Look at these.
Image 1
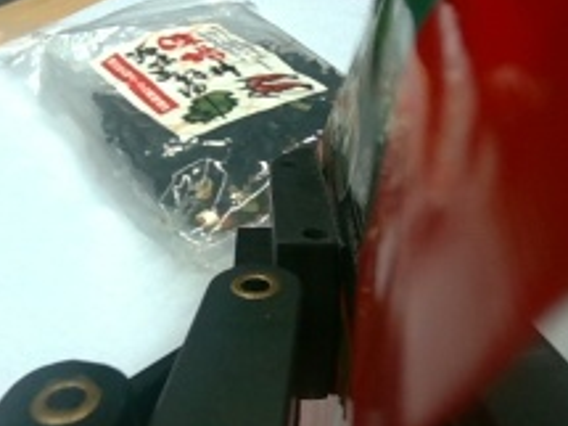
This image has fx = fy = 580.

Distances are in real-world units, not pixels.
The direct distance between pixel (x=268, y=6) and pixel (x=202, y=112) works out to 22.0 cm.
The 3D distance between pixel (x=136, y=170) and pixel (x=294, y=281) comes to 23.1 cm.
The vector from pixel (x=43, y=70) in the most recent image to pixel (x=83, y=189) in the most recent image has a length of 11.7 cm.
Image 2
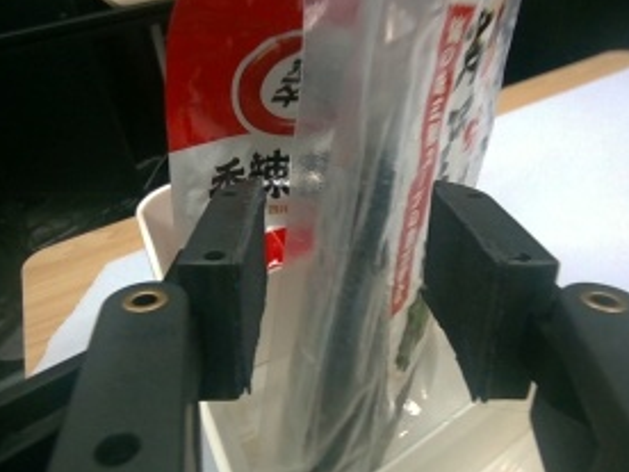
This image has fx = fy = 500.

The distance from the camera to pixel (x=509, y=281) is 7.8 cm.
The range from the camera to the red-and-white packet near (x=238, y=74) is 21.4 cm.
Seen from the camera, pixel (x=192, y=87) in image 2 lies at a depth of 20.5 cm.
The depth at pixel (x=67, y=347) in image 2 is 31.7 cm.
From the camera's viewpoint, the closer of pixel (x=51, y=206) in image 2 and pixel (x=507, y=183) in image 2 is pixel (x=507, y=183) in image 2.
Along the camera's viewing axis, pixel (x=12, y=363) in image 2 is 120.7 cm out.
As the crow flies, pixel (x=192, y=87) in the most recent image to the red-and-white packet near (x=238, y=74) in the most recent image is 2.2 cm.
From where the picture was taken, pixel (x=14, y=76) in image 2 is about 145.3 cm away.
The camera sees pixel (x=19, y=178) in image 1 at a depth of 31.2 cm.
